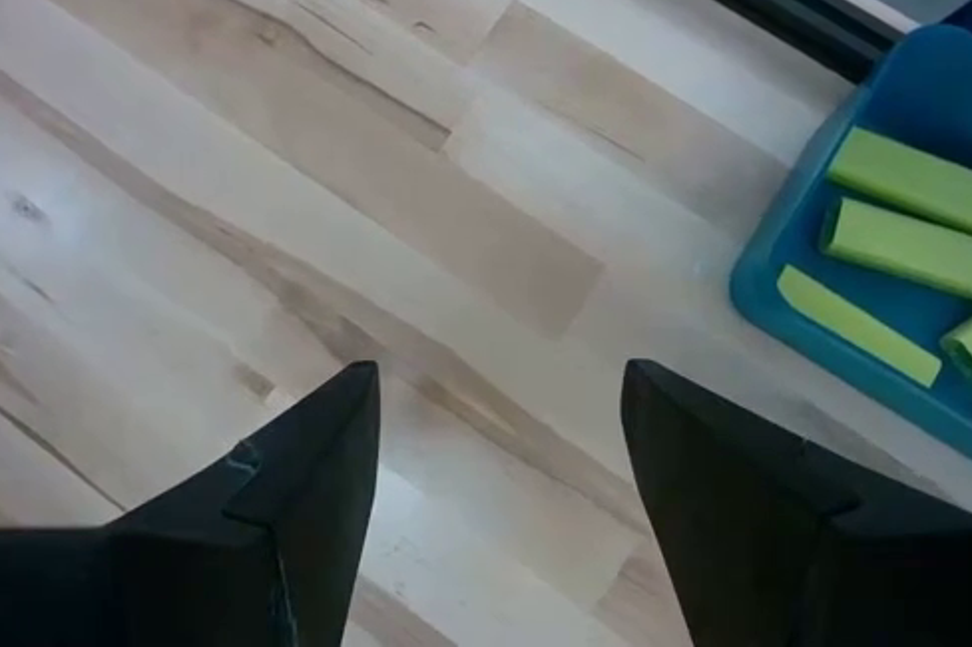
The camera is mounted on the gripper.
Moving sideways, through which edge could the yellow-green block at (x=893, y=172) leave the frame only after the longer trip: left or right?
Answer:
left
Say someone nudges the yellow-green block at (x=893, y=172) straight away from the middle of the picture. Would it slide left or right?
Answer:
right
